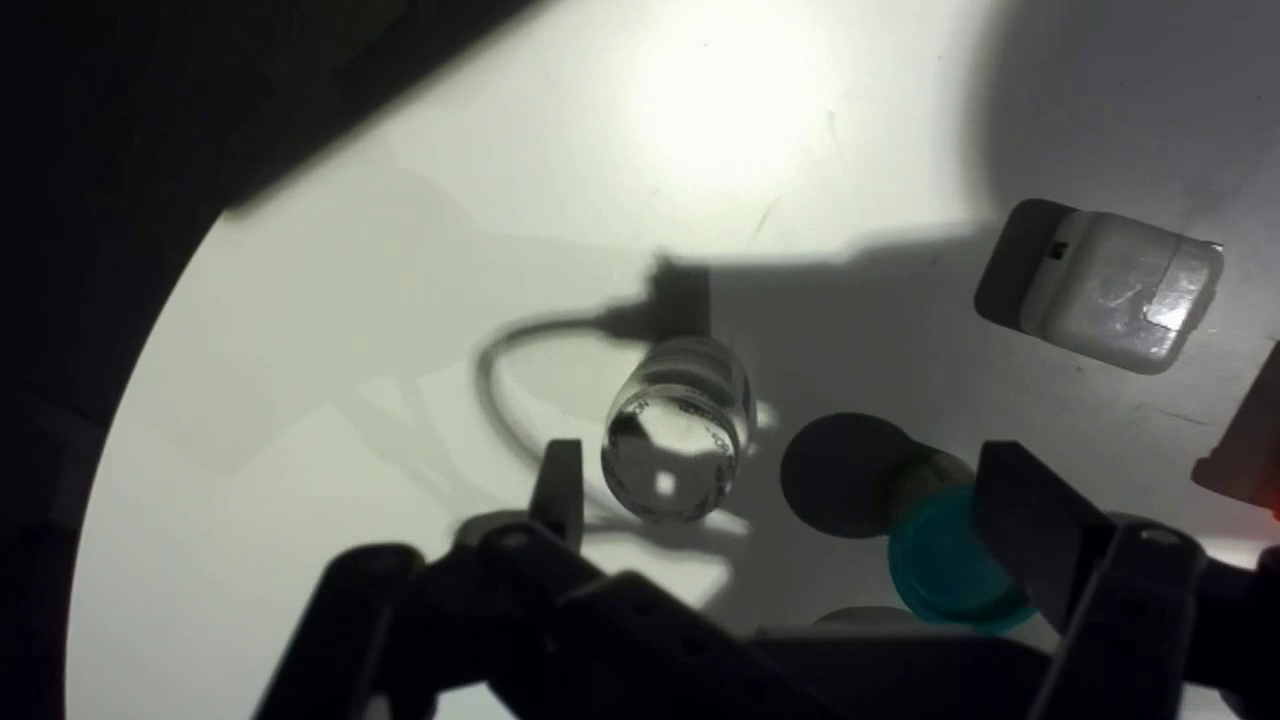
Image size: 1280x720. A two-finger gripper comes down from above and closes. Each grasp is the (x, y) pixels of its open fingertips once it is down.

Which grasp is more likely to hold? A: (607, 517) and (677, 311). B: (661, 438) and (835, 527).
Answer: A

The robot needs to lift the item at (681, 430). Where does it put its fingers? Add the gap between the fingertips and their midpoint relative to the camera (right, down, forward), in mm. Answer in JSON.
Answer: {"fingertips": [[591, 391], [770, 467]], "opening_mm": 62, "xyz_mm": [12, 20, 235]}

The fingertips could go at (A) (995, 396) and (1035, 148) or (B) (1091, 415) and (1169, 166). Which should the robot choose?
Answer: B

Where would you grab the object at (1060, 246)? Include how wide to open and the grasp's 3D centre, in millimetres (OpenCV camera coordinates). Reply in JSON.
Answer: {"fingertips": [[1084, 382], [1129, 192]], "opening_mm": 66, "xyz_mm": [161, -26, 256]}

